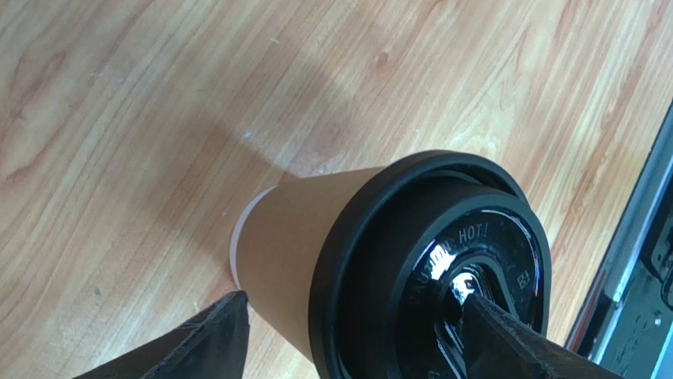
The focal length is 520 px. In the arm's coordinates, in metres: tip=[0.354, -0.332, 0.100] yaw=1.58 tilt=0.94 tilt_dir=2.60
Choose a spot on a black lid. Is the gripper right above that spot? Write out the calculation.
Black lid: pixel (436, 239)
Where the gripper would land: (355, 308)
Offset right in the picture ≈ 0.008 m
Offset up in the picture ≈ 0.022 m
Picture right, in the arm's axes = (cos(yaw), sin(yaw)) = (cos(1.58), sin(1.58)) = (-0.009, 1.000)
Picture up, in the arm's axes = (-sin(yaw), cos(yaw)) = (-1.000, -0.009)
Move = offset right × picture right + offset up × picture up = 0.008 × (-0.009, 1.000) + 0.022 × (-1.000, -0.009) = (-0.022, 0.008) m
Target = tip + move = (0.354, -0.332) + (-0.022, 0.008) = (0.332, -0.324) m
Distance to move = √((-0.022)² + 0.008²) = 0.023 m
Lined up (within 0.02 m)? 0.023 ≥ 0.02, so no
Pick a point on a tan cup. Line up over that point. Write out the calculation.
Tan cup: pixel (289, 217)
Where the gripper would land: (355, 308)
Offset right in the picture ≈ -0.004 m
Offset up in the picture ≈ 0.025 m
Picture right, in the arm's axes = (cos(yaw), sin(yaw)) = (cos(1.58), sin(1.58)) = (-0.009, 1.000)
Picture up, in the arm's axes = (-sin(yaw), cos(yaw)) = (-1.000, -0.009)
Move = offset right × picture right + offset up × picture up = -0.004 × (-0.009, 1.000) + 0.025 × (-1.000, -0.009) = (-0.025, -0.004) m
Target = tip + move = (0.354, -0.332) + (-0.025, -0.004) = (0.329, -0.336) m
Distance to move = √((-0.025)² + (-0.004)²) = 0.025 m
Lined up before the move (within 0.02 m)? 0.025 ≥ 0.02, so no
